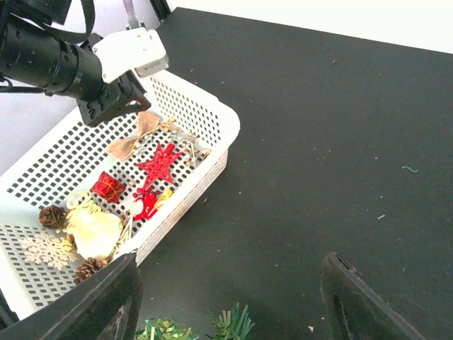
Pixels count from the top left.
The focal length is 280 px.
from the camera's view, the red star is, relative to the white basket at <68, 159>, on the right.
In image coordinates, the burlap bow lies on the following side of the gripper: left.
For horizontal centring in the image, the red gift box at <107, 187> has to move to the right.
